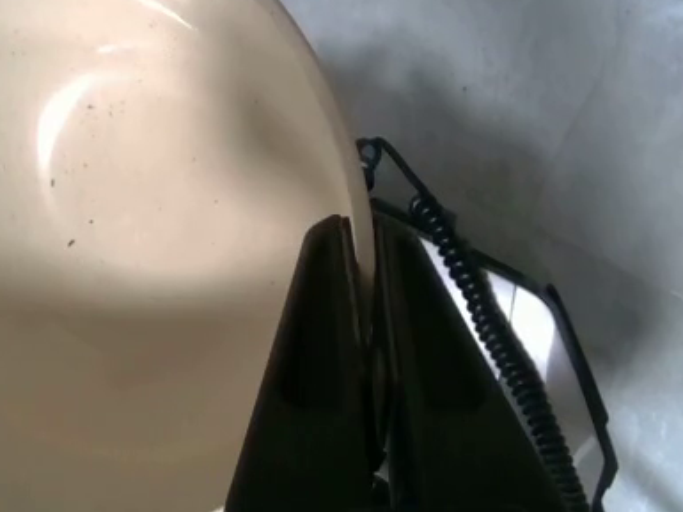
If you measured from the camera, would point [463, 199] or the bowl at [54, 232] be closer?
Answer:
The bowl at [54, 232]
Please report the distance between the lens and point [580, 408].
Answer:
0.463 m
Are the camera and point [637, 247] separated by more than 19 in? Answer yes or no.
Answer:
Yes
